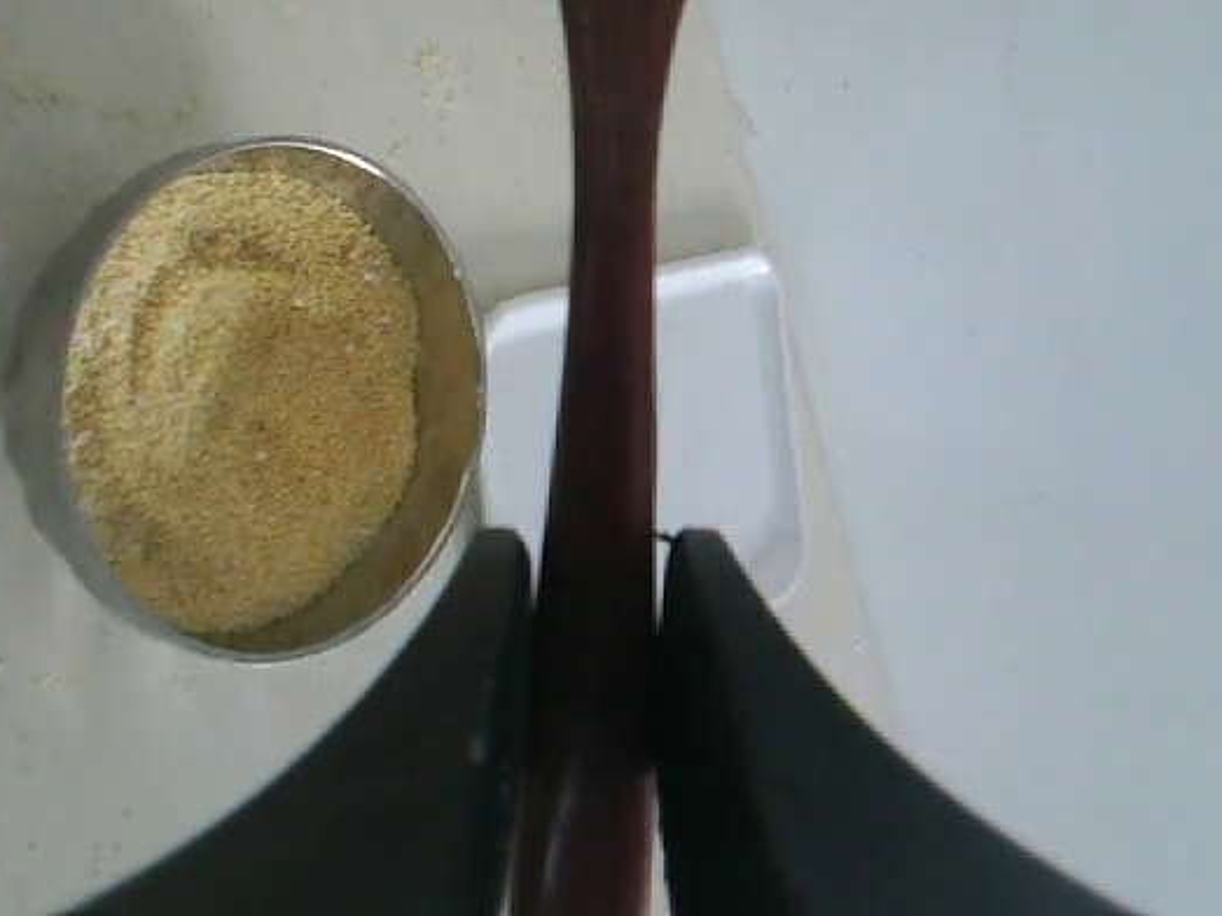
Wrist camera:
Is the metal bowl's width under 30 cm? Yes or no?
yes

How far does the metal bowl lie from the point of view of this shot (centimetres)? Tell me briefly.
The depth is 33.9 cm.

